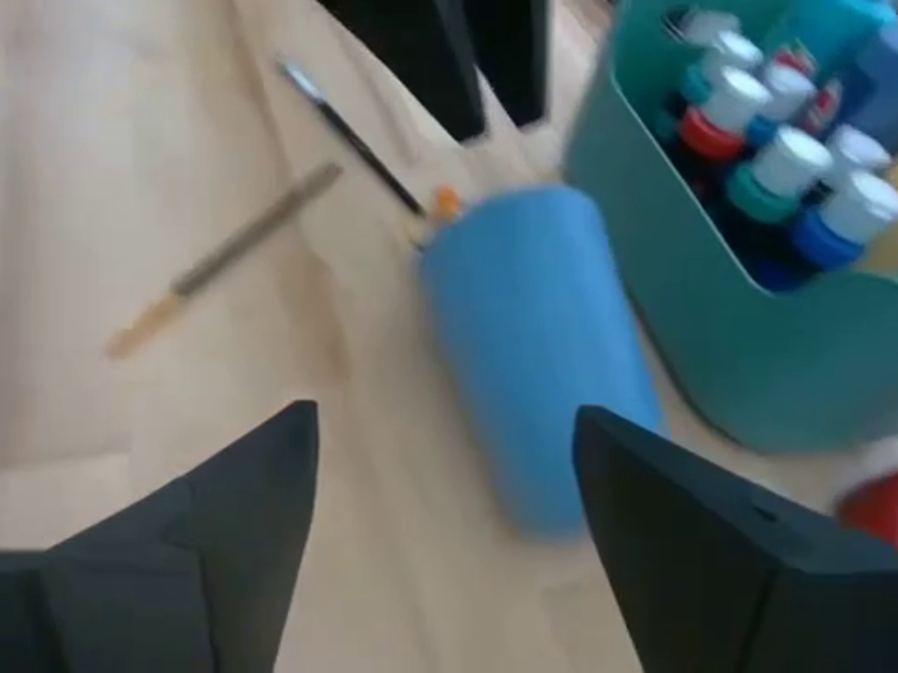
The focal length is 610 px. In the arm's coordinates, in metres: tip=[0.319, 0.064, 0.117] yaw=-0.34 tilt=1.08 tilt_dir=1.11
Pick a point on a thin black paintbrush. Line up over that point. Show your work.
Thin black paintbrush: at (287, 66)
Where the gripper would land: (346, 632)
Gap right in the picture ≈ -0.062 m
Gap up in the picture ≈ 0.335 m
Picture right, in the arm's axes = (cos(yaw), sin(yaw)) = (cos(-0.34), sin(-0.34)) = (0.943, -0.333)
Picture up, in the arm's axes = (-sin(yaw), cos(yaw)) = (0.333, 0.943)
Move = gap right × picture right + gap up × picture up = -0.062 × (0.943, -0.333) + 0.335 × (0.333, 0.943) = (0.053, 0.337) m
Goal = tip + move = (0.319, 0.064) + (0.053, 0.337) = (0.372, 0.401) m
Length of the move = √(0.053² + 0.337²) = 0.341 m
Already lined up (within 0.02 m)? 0.341 ≥ 0.02, so no
